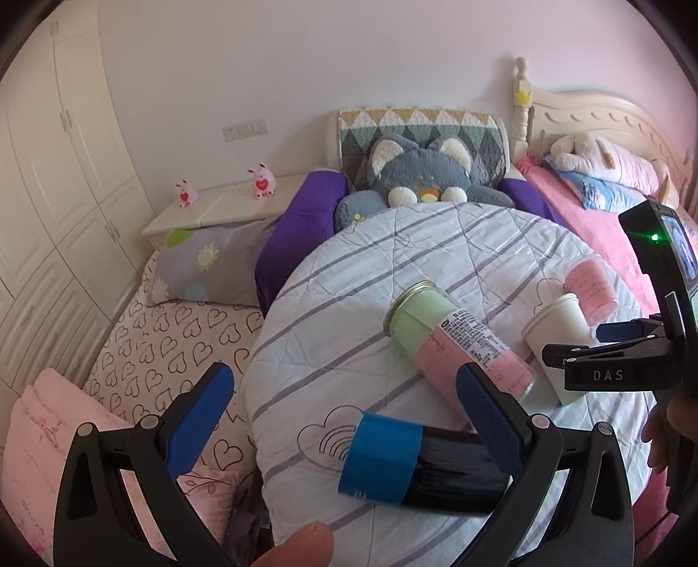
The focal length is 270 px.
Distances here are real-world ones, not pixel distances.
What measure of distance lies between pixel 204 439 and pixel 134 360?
42.97 inches

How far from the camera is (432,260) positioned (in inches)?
13.52

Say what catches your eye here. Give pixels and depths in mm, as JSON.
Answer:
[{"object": "cup", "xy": [552, 336], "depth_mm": 186}, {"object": "blue cap", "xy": [382, 458], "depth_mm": 136}]

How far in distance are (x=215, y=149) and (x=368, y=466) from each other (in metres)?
1.549

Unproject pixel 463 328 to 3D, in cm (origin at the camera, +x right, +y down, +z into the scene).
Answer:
(9.2, 3.2, 19.1)

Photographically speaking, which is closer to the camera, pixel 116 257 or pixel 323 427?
pixel 323 427

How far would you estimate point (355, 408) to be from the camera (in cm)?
21.8

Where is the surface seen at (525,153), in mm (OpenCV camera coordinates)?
(840, -616, 917)

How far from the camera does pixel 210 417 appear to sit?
0.275 feet

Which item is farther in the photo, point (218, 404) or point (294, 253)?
point (294, 253)

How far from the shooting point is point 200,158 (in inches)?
49.33

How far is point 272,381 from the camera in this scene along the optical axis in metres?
0.248

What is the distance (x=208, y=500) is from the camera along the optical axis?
0.408 meters

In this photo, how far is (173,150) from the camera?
1220 millimetres

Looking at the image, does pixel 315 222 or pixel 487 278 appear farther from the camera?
pixel 315 222

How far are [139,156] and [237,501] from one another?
1.942m

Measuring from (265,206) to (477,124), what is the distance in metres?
0.953

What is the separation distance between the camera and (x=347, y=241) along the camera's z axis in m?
0.397
